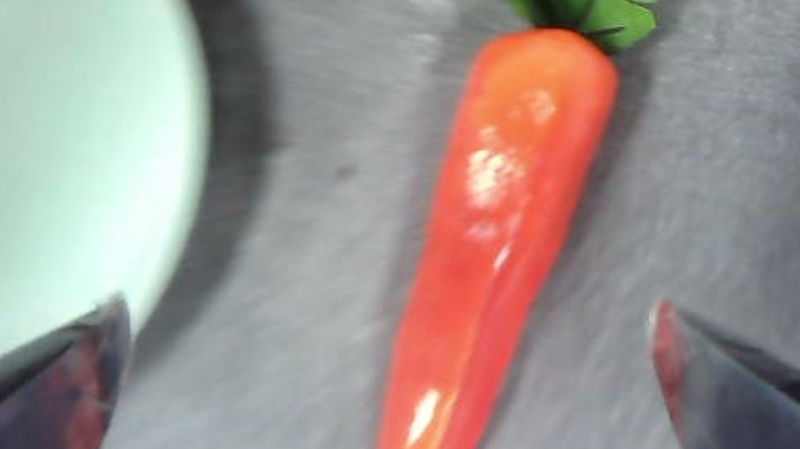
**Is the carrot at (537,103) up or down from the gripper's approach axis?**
Up

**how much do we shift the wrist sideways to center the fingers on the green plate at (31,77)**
Left: 12.5cm

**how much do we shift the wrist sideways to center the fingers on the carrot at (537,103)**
Right: 3.6cm

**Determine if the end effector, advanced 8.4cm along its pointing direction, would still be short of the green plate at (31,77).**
Yes

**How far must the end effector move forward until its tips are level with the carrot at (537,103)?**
6.7cm

